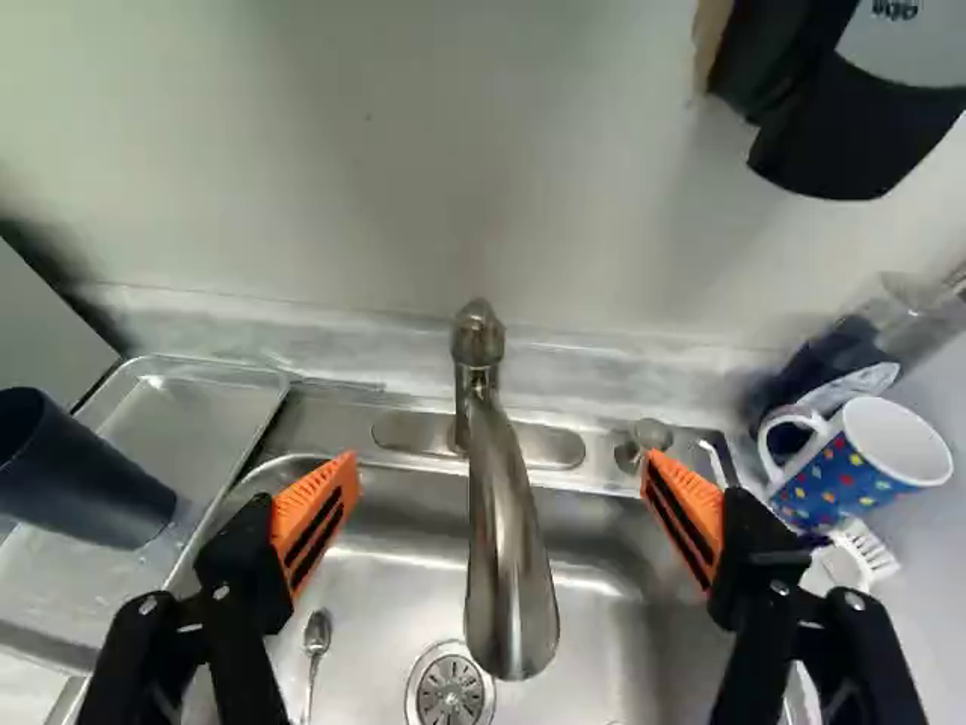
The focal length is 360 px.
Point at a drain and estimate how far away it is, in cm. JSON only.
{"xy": [452, 689], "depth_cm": 46.3}
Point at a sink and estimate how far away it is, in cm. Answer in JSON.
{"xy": [589, 529], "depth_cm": 48.1}
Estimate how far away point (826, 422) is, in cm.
33.5
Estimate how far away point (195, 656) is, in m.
0.107
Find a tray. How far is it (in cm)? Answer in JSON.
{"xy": [207, 394], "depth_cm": 47.5}
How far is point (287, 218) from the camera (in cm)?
36.4
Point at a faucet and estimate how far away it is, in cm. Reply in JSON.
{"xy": [510, 561], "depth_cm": 18.0}
